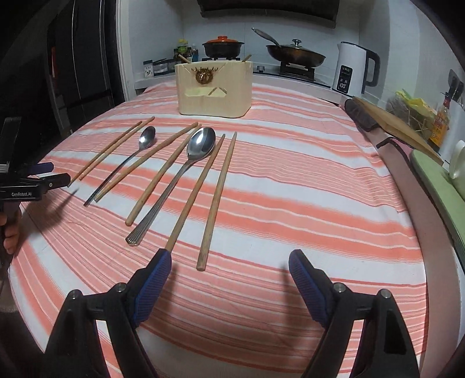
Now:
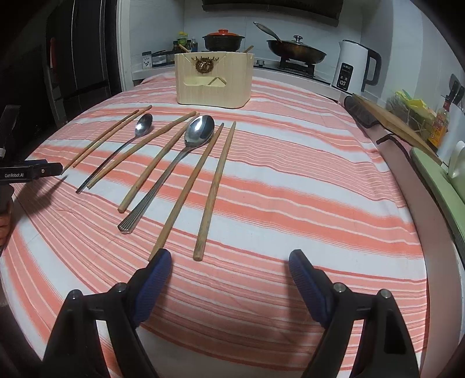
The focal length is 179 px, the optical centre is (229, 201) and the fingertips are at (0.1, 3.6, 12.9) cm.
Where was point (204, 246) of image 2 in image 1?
[207, 257]
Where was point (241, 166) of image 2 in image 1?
[242, 178]
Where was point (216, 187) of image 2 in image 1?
[217, 200]
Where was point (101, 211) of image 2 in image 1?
[109, 224]
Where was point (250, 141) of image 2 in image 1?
[251, 152]
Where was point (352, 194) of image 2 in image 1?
[350, 202]
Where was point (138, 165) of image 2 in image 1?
[143, 179]
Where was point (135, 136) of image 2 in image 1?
[139, 149]
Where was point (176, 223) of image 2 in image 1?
[180, 235]
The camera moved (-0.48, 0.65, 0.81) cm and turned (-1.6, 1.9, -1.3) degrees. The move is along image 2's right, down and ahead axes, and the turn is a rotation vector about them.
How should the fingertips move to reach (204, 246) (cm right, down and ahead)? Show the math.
In image 1: (207, 257)
Lens distortion: small
With the camera's turn undone = (207, 257) rotated by (1.6, -1.9, 1.3) degrees = (200, 251)
Shift in y = 251 - 246 = 5 px, too small to triangulate
Depth by eye ~ 12.6 cm
Right of the camera = (x - centre x) * depth / focal length = (204 - 229) * 12.6 / 179 = -1.8 cm
Down from the camera = (y - centre y) * depth / focal length = (246 - 201) * 12.6 / 179 = 3.2 cm
Offset = (right, down, depth) - fingertips = (-1.8, 3.2, 12.6) - (0.1, 3.6, 12.9) = (-1.9, -0.4, -0.3) cm
Would the fingertips close on that exact spot? yes
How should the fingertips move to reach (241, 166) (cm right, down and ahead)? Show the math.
In image 1: (242, 178)
Lens distortion: small
With the camera's turn undone = (242, 178) rotated by (1.6, -1.9, 1.3) degrees = (237, 173)
Shift in y = 173 - 166 = 7 px, too small to triangulate
Depth by eye ~ 19.2 cm
Right of the camera = (x - centre x) * depth / focal length = (241 - 229) * 19.2 / 179 = 1.3 cm
Down from the camera = (y - centre y) * depth / focal length = (166 - 201) * 19.2 / 179 = -3.8 cm
Offset = (right, down, depth) - fingertips = (1.3, -3.8, 19.2) - (0.1, 3.6, 12.9) = (1.2, -7.4, 6.3) cm
Would the fingertips close on that exact spot? no
